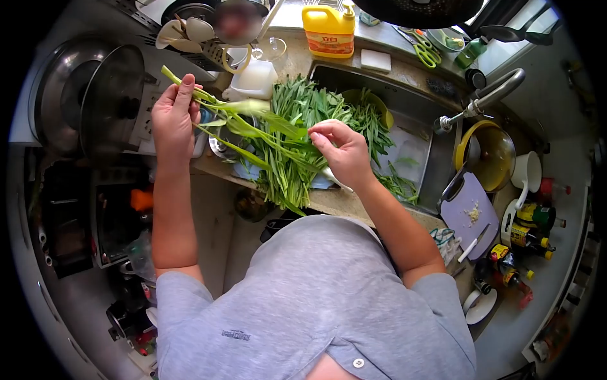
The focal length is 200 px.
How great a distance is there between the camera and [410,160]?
71.9 cm

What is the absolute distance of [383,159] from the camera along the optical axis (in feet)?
2.50

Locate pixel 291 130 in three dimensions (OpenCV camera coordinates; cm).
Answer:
(-1.8, -8.7, 27.9)

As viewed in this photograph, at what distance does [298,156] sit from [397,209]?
197 mm

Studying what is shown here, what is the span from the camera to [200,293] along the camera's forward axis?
0.858 ft

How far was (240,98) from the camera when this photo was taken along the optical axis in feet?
1.92

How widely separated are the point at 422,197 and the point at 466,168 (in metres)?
0.25

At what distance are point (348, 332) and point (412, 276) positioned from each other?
219mm

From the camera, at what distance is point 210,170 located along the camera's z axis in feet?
2.08

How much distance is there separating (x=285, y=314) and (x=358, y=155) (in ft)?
0.81

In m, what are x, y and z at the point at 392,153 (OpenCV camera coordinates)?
(0.369, -0.150, 0.747)

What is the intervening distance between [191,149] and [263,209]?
3.215 feet

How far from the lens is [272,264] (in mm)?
292

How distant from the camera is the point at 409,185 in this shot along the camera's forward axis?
744 millimetres

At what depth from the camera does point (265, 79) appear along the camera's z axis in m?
0.51

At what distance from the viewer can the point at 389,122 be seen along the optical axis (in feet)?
2.16

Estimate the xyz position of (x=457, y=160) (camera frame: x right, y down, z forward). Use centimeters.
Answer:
(52.2, -9.7, 51.1)

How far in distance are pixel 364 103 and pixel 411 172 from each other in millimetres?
339
